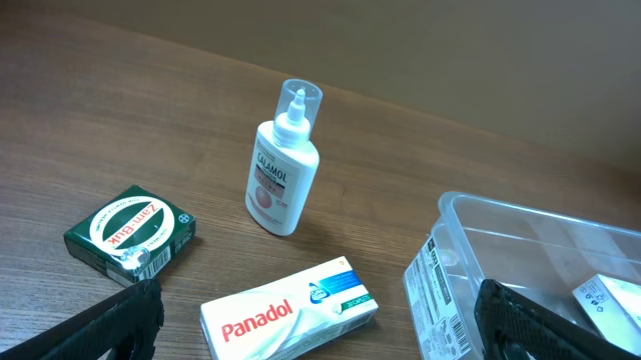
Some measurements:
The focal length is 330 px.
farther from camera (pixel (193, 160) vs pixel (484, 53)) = pixel (484, 53)
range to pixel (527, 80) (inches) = 23.4
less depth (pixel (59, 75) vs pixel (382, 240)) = pixel (382, 240)
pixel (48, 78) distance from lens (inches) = 15.2
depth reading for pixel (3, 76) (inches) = 14.4
